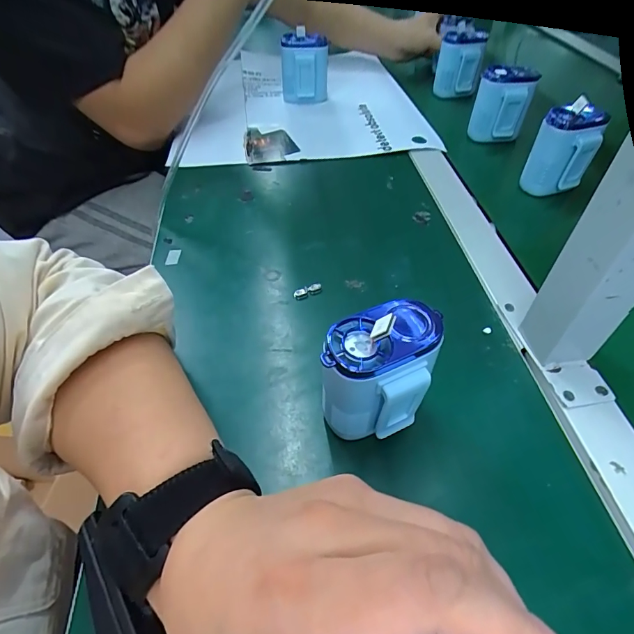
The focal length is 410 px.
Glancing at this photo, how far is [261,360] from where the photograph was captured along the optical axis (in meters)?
0.309

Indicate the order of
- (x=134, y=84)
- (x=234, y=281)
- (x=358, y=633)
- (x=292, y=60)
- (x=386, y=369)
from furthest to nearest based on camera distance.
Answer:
(x=292, y=60) > (x=134, y=84) > (x=234, y=281) > (x=386, y=369) > (x=358, y=633)

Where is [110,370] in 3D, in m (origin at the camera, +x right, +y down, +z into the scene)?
(-0.110, 0.028, 0.217)

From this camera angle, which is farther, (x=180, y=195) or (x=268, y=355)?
(x=180, y=195)

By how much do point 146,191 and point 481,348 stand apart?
55.6cm

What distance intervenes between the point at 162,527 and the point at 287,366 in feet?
0.517

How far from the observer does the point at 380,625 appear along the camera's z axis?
0.326ft

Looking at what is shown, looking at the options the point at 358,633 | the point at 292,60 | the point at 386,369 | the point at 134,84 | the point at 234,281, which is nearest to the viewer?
the point at 358,633

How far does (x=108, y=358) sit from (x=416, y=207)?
33.8 cm

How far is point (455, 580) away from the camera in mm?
103

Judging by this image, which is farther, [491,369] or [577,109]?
[577,109]

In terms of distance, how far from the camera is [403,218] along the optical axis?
425 millimetres

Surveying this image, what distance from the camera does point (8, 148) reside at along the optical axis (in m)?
0.604

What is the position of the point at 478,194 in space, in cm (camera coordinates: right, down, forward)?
(23.7, -18.0, 59.7)

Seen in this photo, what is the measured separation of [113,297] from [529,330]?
28.5 centimetres

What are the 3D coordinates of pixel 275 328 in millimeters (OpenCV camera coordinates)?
(-33, 9, 329)

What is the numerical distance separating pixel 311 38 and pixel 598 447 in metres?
0.576

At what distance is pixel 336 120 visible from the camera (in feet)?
2.088

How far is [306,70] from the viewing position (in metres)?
0.568

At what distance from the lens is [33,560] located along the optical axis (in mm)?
202

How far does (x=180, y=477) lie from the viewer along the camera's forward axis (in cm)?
17.7

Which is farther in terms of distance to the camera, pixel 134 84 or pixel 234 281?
pixel 134 84

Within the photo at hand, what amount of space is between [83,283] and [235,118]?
1.452 feet
